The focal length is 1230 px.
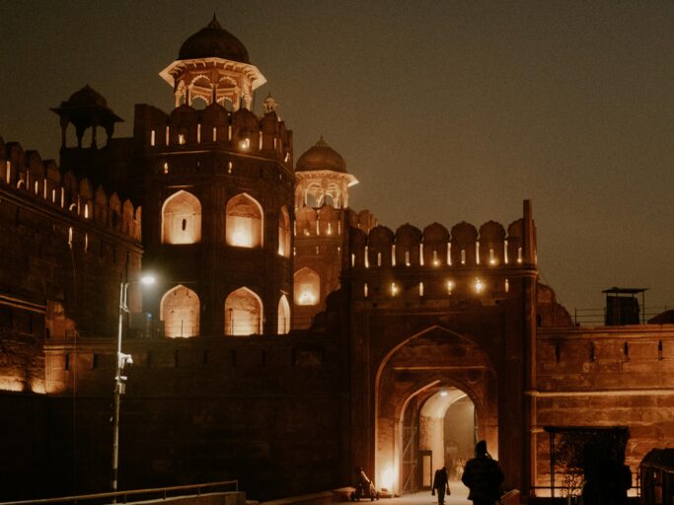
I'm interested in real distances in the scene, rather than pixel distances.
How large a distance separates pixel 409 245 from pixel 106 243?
9.33 meters

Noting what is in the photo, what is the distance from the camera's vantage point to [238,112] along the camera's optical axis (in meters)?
36.3

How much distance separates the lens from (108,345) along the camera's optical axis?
2962 cm

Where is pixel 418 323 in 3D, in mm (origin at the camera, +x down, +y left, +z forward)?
(1630, -1893, 28337)

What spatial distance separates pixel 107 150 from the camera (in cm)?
3666

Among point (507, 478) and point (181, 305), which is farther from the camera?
point (181, 305)

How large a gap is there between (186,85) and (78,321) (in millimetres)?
9846

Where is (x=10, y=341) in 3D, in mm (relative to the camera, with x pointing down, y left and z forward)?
(2054, 7514, 28170)

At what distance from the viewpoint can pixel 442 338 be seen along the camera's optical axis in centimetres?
2890

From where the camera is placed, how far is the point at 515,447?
2672cm

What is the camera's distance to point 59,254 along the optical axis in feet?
103

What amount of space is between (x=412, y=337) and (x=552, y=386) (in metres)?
3.40

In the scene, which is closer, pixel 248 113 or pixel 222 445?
pixel 222 445

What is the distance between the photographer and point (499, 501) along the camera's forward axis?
1180cm

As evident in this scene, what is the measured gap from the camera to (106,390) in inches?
1160

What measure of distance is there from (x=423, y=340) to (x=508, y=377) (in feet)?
8.62

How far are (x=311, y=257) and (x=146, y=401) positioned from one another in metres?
15.0

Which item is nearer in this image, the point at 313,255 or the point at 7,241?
the point at 7,241

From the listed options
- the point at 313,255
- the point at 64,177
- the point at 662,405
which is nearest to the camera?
the point at 662,405

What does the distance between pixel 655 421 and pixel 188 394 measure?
10756 mm

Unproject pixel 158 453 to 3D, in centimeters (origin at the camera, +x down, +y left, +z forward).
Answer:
(477, 424, 2908)

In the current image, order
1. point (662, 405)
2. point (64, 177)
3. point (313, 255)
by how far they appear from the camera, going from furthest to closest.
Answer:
point (313, 255)
point (64, 177)
point (662, 405)

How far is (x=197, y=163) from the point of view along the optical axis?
117 feet
